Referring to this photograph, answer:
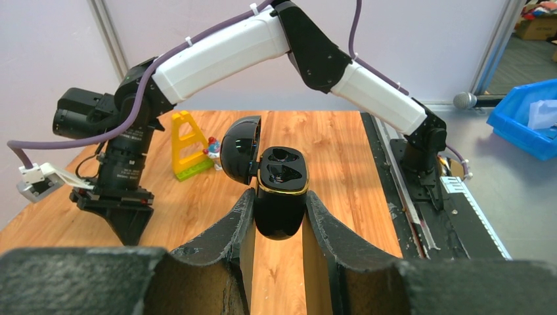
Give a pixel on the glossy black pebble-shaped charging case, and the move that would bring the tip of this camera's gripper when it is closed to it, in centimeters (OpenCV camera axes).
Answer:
(282, 172), offset (0.1, -1.2, -2.8)

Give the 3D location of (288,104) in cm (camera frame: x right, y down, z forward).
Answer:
(1.4, -17.2, 87.5)

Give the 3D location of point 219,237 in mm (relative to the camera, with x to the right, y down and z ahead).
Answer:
(-19, 23, 83)

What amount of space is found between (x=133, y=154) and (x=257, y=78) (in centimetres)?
49.6

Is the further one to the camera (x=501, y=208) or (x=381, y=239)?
(x=501, y=208)

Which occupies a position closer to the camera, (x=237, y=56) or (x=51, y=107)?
(x=237, y=56)

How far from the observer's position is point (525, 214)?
0.507 m

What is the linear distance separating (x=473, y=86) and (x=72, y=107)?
0.946 m

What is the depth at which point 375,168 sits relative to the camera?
0.619 metres

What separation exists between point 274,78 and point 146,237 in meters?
0.546

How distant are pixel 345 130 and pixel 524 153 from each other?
0.406 metres

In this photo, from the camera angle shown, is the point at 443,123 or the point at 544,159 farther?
the point at 544,159

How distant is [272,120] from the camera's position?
787 mm

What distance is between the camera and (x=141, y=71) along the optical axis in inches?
15.07

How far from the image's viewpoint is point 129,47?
79.6 centimetres

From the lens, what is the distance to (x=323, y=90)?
416mm

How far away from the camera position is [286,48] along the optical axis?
1.255 feet

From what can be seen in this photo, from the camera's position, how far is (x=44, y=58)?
0.592m
